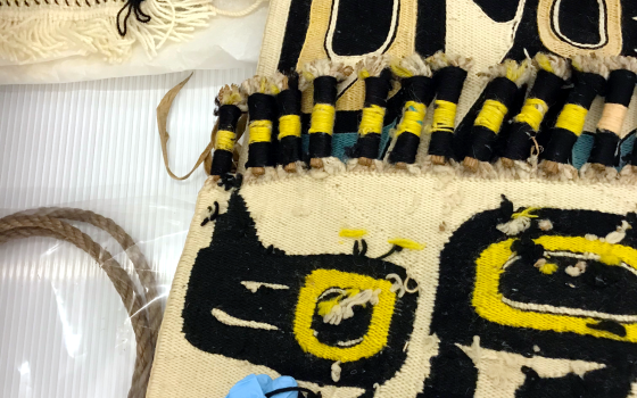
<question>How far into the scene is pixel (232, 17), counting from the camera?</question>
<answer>about 43.7 cm</answer>
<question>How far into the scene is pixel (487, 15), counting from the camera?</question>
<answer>about 36.4 cm</answer>
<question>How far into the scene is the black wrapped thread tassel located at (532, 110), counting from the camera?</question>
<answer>about 33.0 cm</answer>
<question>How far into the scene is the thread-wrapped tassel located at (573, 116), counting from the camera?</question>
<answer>about 32.8 cm</answer>
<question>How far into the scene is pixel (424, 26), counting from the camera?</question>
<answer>about 36.6 cm</answer>
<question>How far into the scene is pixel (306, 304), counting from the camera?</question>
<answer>about 33.5 cm</answer>
